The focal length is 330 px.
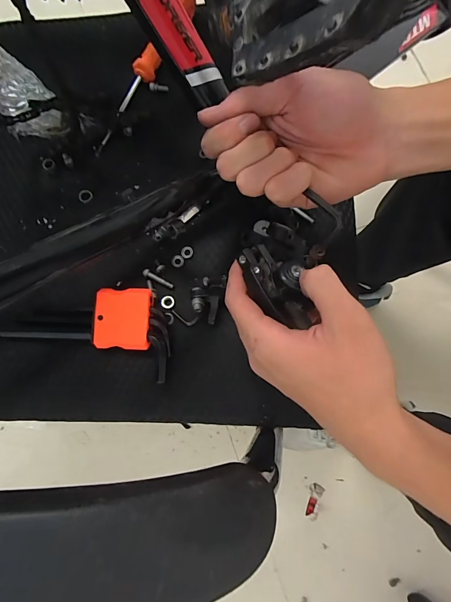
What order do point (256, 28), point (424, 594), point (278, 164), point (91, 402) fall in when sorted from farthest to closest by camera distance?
point (424, 594)
point (91, 402)
point (278, 164)
point (256, 28)

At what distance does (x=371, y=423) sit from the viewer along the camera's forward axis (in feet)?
0.606

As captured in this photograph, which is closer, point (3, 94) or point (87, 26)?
point (3, 94)

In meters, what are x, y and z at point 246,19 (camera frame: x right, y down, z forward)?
(0.011, -0.140, 0.165)

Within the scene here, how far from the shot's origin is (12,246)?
0.340 metres

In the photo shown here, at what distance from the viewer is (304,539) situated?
0.679 metres

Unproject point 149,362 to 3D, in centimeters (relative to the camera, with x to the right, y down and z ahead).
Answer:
(-7.1, 5.7, 31.1)

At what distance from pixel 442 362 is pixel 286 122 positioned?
28.21 inches

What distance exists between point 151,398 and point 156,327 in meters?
0.068

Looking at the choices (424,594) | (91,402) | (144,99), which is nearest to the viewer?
(91,402)

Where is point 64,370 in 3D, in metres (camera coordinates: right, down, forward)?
(-0.153, 0.066, 0.316)

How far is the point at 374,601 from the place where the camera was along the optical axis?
2.172ft

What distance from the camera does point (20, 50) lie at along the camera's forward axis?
1.166 ft

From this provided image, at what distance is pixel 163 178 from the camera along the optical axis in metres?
0.345

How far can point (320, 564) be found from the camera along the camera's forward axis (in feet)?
2.212

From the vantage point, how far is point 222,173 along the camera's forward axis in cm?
22.2

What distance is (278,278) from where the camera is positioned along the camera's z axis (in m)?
0.231

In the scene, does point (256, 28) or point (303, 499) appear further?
point (303, 499)

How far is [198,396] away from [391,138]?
24.9cm

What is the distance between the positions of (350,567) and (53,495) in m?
0.797

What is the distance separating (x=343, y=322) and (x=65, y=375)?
0.858ft

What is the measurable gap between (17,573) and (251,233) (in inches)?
11.14

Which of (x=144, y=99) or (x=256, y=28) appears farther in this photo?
(x=144, y=99)
